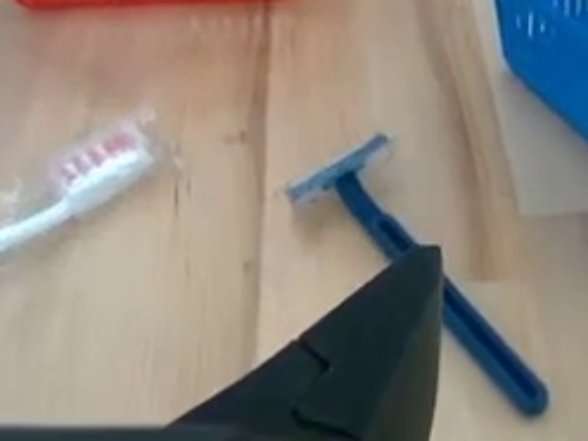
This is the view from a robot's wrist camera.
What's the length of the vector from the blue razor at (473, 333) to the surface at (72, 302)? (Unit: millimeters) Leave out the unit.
129
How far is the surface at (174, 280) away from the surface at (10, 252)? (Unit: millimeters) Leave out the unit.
58
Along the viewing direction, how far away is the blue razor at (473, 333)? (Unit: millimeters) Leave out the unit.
240
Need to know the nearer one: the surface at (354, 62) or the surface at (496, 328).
surface at (496, 328)
